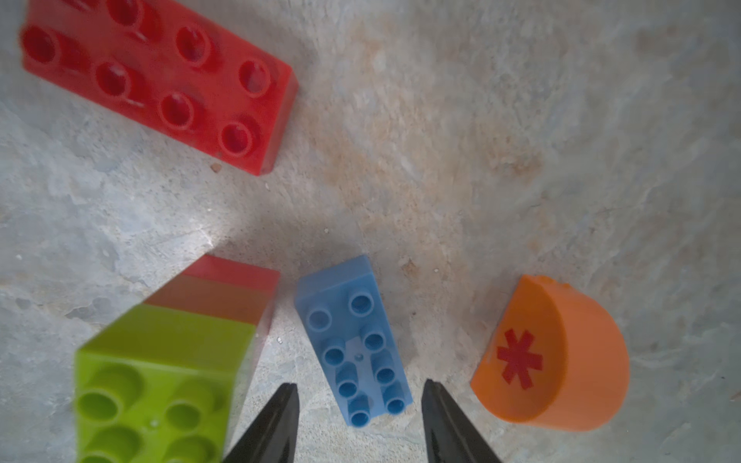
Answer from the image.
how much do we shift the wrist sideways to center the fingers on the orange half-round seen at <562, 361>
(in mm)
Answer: right by 79 millimeters
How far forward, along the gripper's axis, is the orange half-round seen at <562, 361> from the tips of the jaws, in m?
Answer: 0.010 meters
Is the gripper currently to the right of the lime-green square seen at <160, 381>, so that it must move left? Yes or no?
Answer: yes
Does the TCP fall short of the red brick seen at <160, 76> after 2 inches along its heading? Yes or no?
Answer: no
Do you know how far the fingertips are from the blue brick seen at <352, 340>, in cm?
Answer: 1.7 centimeters
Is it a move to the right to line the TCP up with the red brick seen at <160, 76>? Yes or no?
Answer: no
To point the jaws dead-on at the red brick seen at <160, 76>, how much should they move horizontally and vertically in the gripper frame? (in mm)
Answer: left by 58 millimeters, up by 95 millimeters
